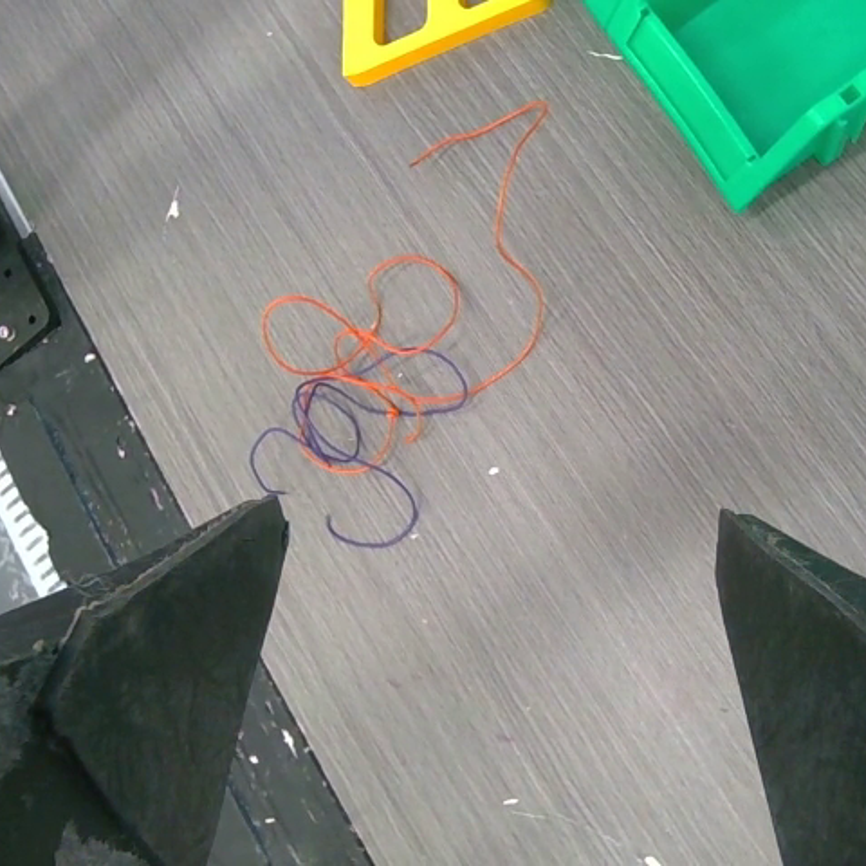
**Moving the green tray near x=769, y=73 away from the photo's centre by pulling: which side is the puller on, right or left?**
right

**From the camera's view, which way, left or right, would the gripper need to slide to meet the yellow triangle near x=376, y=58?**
left

